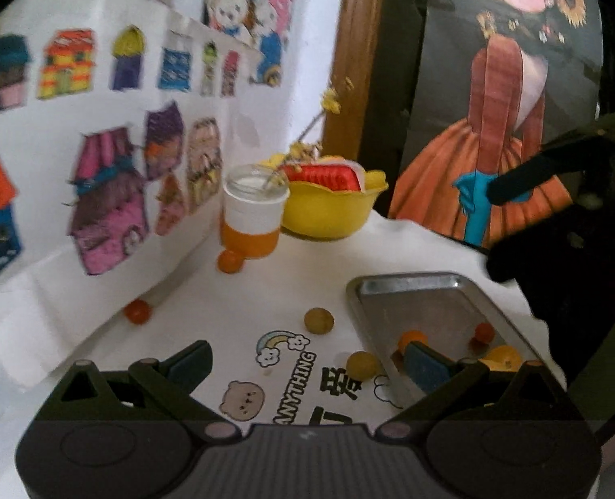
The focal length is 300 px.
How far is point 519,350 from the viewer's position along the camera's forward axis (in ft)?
0.928

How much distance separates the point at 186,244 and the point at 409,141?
0.657m

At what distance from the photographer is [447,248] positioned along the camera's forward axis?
0.535 metres

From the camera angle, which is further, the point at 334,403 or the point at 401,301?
the point at 401,301

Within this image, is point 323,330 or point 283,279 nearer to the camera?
point 323,330

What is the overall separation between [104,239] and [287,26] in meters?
0.452

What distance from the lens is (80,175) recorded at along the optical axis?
0.161 meters

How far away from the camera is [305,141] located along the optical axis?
59.8 centimetres

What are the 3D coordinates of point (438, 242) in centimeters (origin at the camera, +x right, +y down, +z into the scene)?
(25.7, -1.7, 55.1)

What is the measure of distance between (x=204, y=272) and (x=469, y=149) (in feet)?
2.416

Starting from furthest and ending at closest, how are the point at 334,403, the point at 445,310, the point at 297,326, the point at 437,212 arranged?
the point at 437,212 → the point at 445,310 → the point at 297,326 → the point at 334,403

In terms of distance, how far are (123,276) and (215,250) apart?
0.574ft

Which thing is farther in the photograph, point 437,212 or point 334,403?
point 437,212

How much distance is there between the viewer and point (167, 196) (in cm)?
26.0

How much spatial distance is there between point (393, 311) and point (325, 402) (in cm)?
15.8

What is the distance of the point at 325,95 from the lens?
0.369 meters

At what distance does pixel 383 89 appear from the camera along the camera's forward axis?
69.5 cm

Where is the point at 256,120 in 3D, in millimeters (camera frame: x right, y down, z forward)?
(-78, -203, 433)

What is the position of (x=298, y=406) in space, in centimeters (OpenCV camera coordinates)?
(-0.7, 12.5, 21.6)

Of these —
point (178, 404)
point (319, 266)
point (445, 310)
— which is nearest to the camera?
point (178, 404)

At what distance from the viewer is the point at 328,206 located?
42.1cm

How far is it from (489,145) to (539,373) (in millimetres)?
818

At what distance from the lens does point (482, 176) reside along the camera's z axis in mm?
723
